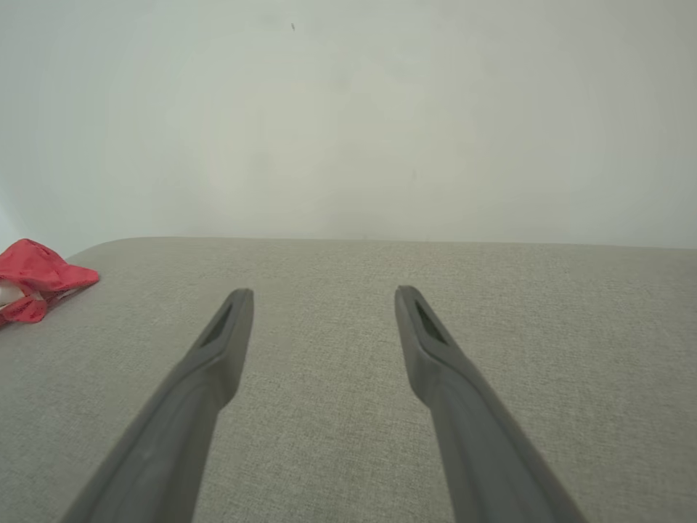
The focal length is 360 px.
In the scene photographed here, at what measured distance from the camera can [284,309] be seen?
0.990ft

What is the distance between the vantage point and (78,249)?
88.4 cm

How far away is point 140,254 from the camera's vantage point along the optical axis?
0.481m

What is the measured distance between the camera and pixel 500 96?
17.75 inches

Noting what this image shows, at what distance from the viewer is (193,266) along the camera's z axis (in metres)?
0.416

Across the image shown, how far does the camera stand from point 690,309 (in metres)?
0.246

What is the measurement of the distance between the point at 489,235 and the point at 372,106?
0.250m

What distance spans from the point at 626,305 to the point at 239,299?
28.3 cm

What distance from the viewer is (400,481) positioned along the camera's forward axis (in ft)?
0.543

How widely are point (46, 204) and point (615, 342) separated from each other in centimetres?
112.5

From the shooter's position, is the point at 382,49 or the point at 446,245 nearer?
the point at 446,245

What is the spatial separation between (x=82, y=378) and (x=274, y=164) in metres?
0.425

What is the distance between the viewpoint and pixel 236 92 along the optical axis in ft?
1.830

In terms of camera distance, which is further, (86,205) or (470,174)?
(86,205)

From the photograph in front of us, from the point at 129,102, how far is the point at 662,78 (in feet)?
2.540

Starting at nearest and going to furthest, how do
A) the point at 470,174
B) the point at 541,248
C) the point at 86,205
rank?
the point at 541,248, the point at 470,174, the point at 86,205

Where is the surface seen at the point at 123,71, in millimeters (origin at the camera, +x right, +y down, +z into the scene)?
(-387, -326, 606)

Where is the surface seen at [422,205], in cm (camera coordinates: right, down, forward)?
(11.2, -8.4, 54.3)

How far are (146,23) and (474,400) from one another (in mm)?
715

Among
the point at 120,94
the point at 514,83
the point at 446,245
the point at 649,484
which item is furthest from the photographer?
the point at 120,94

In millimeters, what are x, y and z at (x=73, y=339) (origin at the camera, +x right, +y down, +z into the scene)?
(-254, 72, 309)

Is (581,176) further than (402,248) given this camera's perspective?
Yes

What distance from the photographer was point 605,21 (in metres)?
0.388
